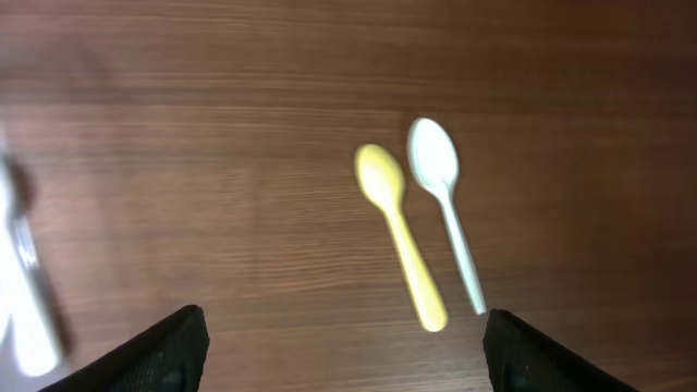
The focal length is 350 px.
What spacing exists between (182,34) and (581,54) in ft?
1.15

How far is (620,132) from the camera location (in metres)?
0.33

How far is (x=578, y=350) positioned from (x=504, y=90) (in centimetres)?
23.8

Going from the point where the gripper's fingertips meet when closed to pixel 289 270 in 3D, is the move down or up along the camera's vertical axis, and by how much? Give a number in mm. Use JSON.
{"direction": "down", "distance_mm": 24}

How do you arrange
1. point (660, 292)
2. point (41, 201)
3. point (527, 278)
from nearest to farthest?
point (41, 201)
point (527, 278)
point (660, 292)

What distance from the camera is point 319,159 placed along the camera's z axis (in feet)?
0.93

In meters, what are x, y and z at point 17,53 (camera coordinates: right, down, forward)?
(-0.235, -0.101, 0.252)

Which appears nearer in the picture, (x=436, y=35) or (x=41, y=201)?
(x=41, y=201)

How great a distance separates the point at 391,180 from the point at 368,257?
0.211 feet

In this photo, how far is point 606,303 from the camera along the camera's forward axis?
1.035ft

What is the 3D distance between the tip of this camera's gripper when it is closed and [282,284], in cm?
18.6

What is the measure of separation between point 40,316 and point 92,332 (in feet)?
0.12

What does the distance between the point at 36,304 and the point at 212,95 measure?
7.58 inches

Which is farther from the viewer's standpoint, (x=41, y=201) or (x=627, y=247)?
(x=627, y=247)

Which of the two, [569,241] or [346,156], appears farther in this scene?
[569,241]

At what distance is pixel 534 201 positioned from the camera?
310mm

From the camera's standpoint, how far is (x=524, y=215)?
1.009 feet

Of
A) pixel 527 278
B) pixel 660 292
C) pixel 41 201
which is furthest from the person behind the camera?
pixel 660 292

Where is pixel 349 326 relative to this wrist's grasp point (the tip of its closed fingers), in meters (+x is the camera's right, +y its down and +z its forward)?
(0.003, 0.069, 0.183)

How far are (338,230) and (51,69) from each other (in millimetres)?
241

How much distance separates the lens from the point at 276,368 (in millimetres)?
267

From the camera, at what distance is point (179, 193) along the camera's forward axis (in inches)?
10.38

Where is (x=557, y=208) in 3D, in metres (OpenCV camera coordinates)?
(0.189, 0.012, 0.313)

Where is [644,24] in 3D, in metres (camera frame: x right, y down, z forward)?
(0.291, -0.166, 0.341)

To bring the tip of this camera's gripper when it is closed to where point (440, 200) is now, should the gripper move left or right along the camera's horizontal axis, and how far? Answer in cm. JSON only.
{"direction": "right", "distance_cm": 7.9}

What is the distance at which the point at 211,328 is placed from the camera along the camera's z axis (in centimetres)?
26.1

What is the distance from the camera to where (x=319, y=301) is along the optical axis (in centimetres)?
27.5
